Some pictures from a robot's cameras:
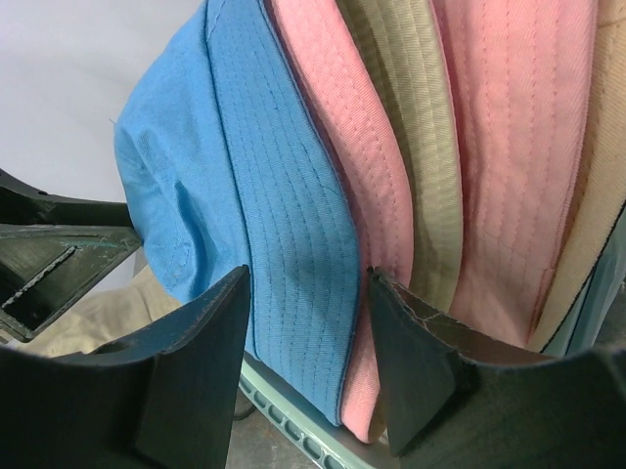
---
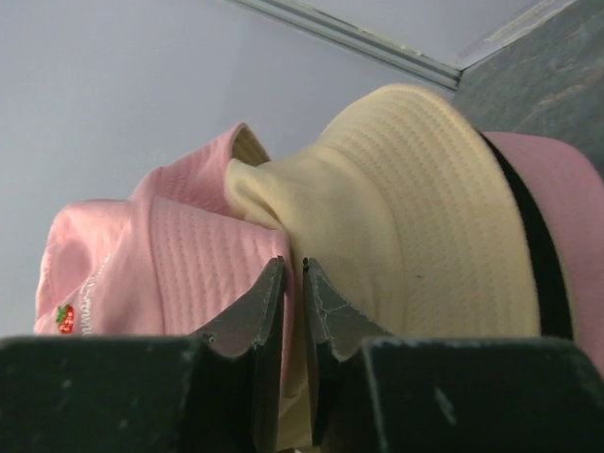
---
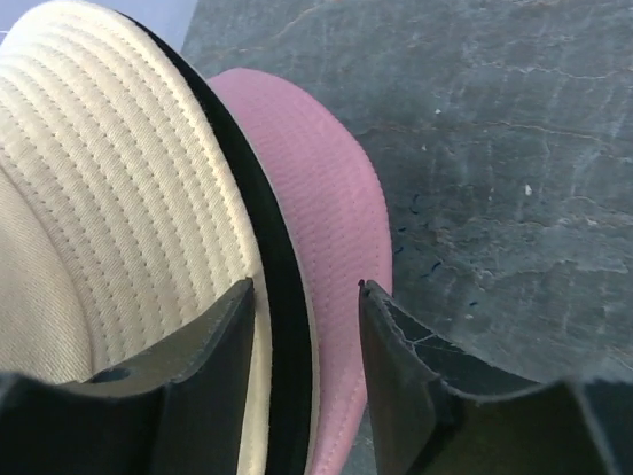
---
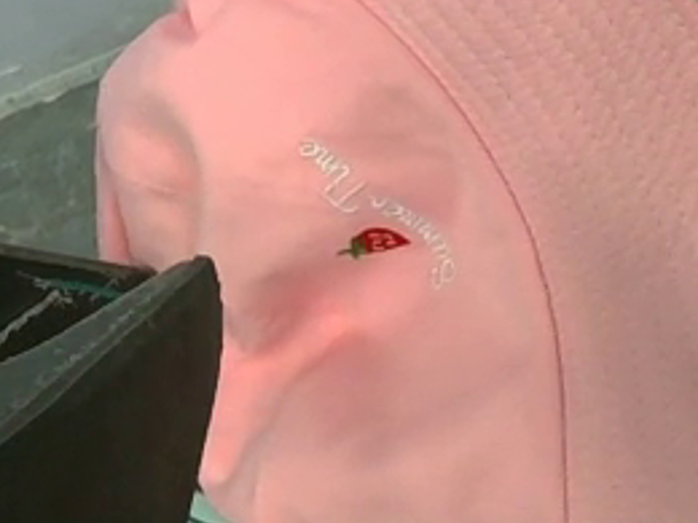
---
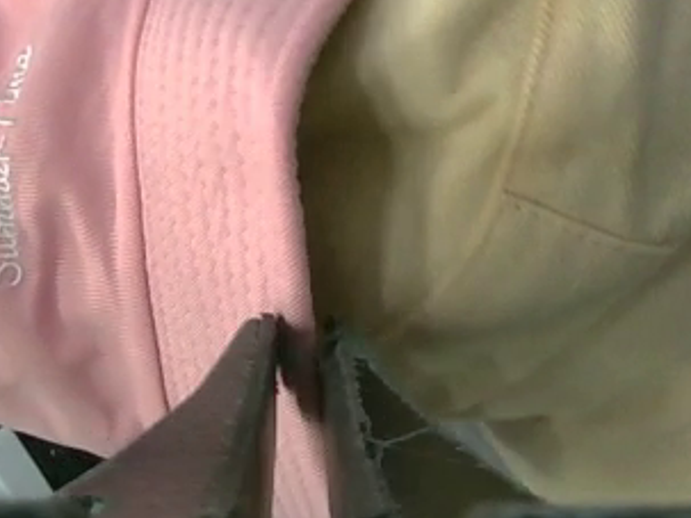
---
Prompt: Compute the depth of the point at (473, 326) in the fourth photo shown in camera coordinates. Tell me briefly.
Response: About 255 millimetres from the camera.

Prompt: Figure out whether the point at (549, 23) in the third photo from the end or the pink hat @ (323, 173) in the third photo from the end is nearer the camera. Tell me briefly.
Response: The pink hat @ (323, 173) in the third photo from the end is the nearer one.

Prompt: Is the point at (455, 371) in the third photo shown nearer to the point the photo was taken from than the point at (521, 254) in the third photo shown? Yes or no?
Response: yes

